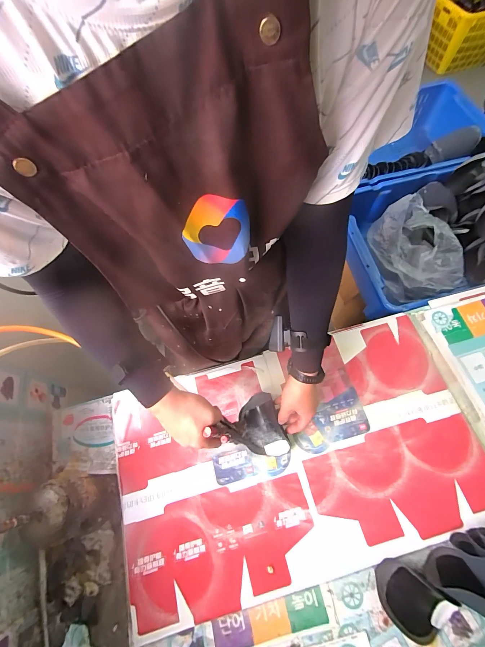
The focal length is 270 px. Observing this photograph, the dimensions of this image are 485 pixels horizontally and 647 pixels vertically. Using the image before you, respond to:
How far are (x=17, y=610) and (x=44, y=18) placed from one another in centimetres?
83.5

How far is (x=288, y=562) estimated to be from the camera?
1.770ft

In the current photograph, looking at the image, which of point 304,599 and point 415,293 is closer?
point 304,599

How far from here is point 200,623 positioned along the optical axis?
52.0 cm

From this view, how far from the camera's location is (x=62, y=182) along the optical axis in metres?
0.20

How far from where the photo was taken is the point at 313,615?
0.52 m

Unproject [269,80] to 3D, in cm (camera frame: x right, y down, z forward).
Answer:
(1.9, -16.8, 18.6)

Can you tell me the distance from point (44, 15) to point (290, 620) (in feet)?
2.81

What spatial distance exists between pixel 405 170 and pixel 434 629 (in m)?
1.23

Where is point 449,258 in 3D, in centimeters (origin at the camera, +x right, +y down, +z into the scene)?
(63.3, -19.8, 81.7)

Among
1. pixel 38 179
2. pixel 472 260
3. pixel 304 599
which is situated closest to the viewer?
pixel 38 179

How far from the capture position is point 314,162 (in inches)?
9.90

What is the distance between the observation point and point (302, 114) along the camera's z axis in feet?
0.66

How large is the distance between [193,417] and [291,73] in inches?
15.58

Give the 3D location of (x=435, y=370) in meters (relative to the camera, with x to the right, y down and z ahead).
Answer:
(0.477, 0.117, 0.662)

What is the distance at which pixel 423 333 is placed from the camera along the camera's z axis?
27.84 inches

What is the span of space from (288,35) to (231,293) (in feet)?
0.95

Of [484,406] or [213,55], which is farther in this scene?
[484,406]

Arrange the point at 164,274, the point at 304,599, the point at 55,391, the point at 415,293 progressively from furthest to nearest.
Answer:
the point at 415,293, the point at 55,391, the point at 304,599, the point at 164,274

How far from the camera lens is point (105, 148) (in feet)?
0.61

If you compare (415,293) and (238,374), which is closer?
(238,374)

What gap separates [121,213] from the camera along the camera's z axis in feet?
0.73

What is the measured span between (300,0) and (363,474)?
28.22 inches
